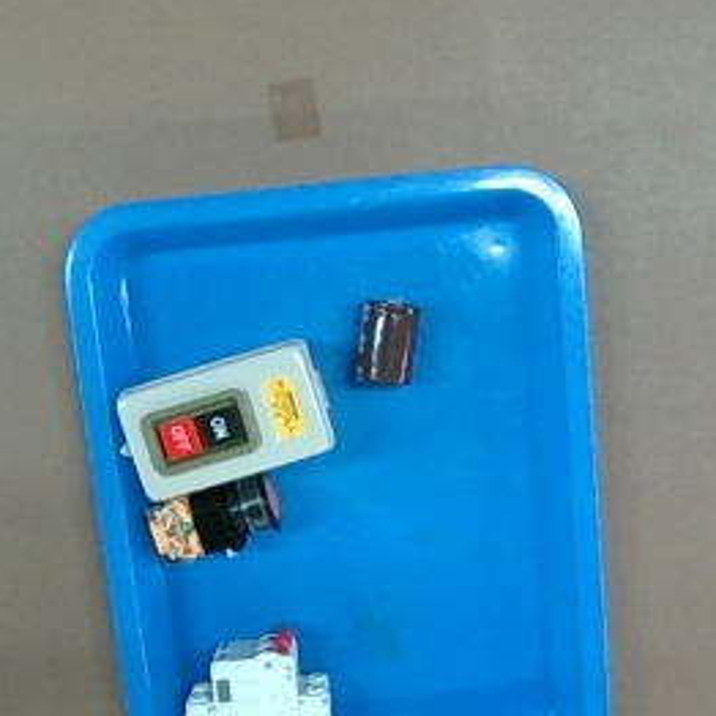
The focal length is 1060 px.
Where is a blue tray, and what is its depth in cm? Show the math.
Location: (435, 558)
Edges: (99, 517), (594, 465)
Apparent size = sqrt((594 - 99)^2 + (517 - 465)^2) = 498 px
Actual size ≈ 26.2 cm
Distance from the camera = focal length * actual size / apparent size = 1060 * 26.2 / 498 = 55.8 cm
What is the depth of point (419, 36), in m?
0.544
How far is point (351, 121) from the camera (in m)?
0.551
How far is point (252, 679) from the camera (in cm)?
56.8
